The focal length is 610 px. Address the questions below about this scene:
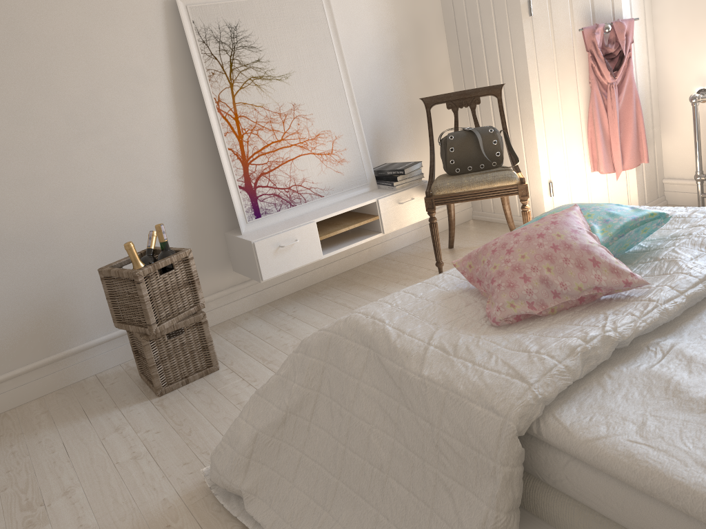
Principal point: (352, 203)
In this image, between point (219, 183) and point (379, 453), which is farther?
point (219, 183)

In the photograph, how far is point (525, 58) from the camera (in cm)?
340

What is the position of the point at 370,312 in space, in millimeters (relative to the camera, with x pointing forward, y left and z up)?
(1613, -47, -289)

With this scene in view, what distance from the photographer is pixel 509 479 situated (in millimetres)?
1067

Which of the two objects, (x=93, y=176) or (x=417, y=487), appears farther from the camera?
(x=93, y=176)

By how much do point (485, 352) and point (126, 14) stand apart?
90.2 inches

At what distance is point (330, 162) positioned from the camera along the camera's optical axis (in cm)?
328

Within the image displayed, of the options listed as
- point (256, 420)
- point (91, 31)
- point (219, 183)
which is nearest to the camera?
point (256, 420)

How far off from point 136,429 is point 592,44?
9.37 ft

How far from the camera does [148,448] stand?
211cm

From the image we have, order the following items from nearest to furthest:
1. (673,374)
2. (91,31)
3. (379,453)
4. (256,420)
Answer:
(673,374)
(379,453)
(256,420)
(91,31)

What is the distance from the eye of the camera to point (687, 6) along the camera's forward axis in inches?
128

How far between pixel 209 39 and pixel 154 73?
1.02ft

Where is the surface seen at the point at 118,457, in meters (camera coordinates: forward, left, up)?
(2.10, 0.81, -0.88)

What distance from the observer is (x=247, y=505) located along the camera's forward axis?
1.65 m

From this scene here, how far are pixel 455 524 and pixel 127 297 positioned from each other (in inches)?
67.7

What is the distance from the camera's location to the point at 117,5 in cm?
273

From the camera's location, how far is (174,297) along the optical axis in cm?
249

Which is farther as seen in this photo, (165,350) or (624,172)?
(624,172)

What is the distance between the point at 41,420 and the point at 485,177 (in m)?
2.27

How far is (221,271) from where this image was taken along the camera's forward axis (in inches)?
123

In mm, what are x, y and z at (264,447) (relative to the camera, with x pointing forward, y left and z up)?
(1681, 245, -675)

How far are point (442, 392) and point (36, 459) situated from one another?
171 cm
